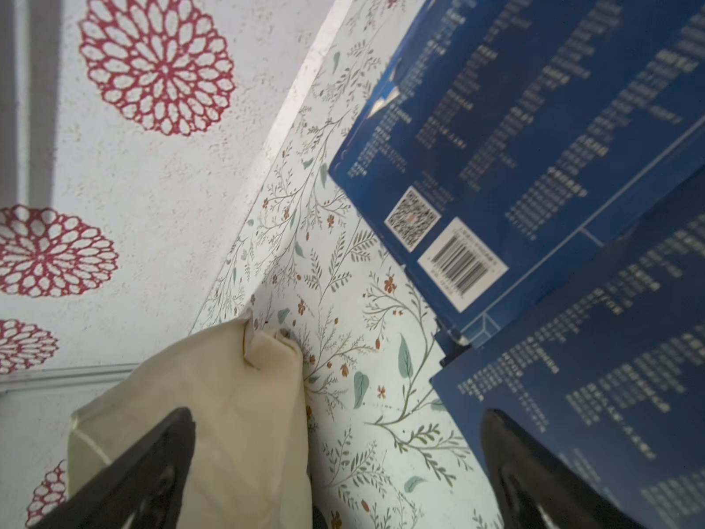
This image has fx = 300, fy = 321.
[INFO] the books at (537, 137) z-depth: 0.129 m
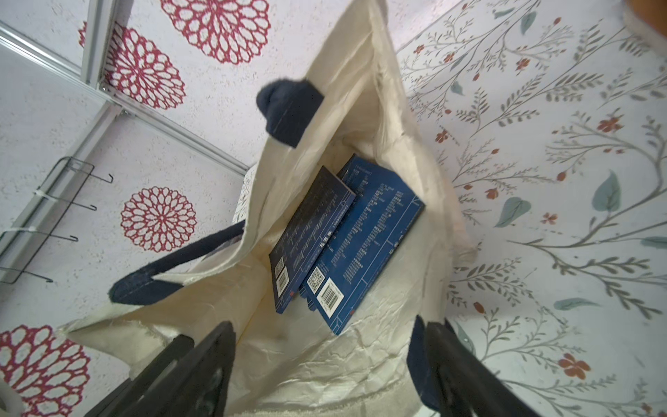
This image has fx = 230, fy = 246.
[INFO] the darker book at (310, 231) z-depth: 0.339 m
